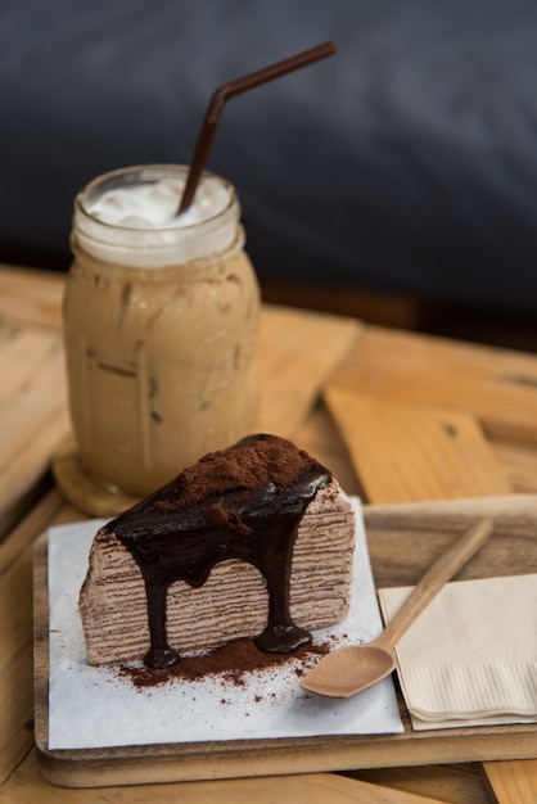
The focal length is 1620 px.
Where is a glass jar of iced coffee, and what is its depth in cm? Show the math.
Location: (158, 325)
Edges: (153, 489), (163, 166)
Size in pixels = √((163 − 153)² + (489 − 166)²) = 323 px
True size ≈ 14.2 cm
Distance from the camera = focal length × true size ÷ size in pixels = 1620 × 14.2 ÷ 323 = 71.2 cm
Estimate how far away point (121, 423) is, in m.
0.722
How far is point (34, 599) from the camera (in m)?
0.675
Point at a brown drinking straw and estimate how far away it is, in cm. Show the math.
Location: (234, 91)
Edges: (179, 211), (324, 43)
Size in pixels = √((324 − 179)² + (211 − 43)²) = 222 px
True size ≈ 9.4 cm
Distance from the camera = focal length × true size ÷ size in pixels = 1620 × 9.4 ÷ 222 = 68.6 cm
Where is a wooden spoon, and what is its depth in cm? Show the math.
Location: (380, 650)
Edges: (324, 694), (491, 522)
Size in pixels = √((491 − 324)² + (694 − 522)²) = 240 px
True size ≈ 9.2 cm
Distance from the camera = focal length × true size ÷ size in pixels = 1620 × 9.2 ÷ 240 = 62.1 cm
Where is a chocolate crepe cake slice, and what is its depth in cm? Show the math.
Location: (221, 559)
Edges: (82, 620), (347, 502)
Size in pixels = √((347 − 82)² + (620 − 502)²) = 290 px
True size ≈ 11.3 cm
Distance from the camera = focal length × true size ÷ size in pixels = 1620 × 11.3 ÷ 290 = 63.1 cm
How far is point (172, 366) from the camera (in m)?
0.706
